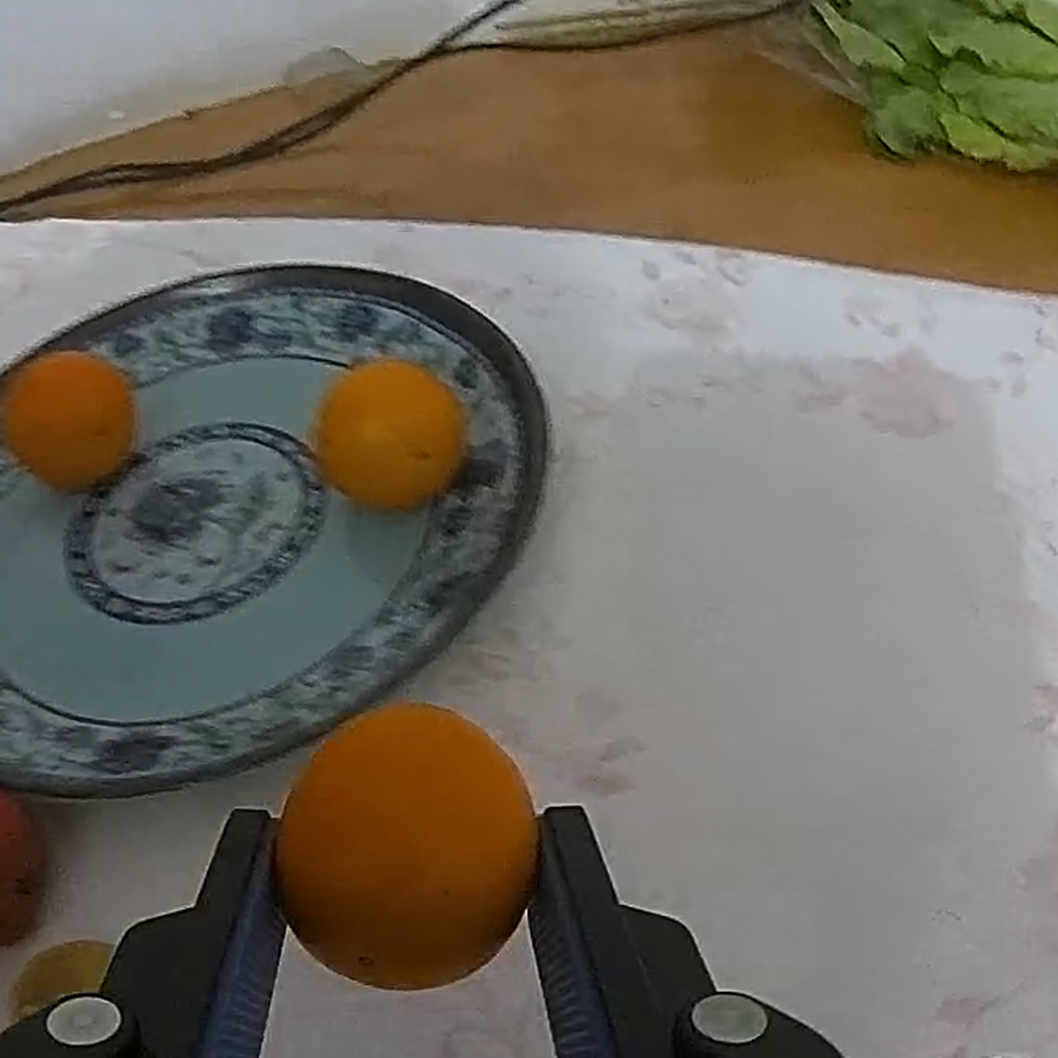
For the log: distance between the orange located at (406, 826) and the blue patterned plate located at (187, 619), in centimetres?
around 12.6 cm

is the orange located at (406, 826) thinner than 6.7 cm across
yep

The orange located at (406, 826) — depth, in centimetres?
around 10.2 cm

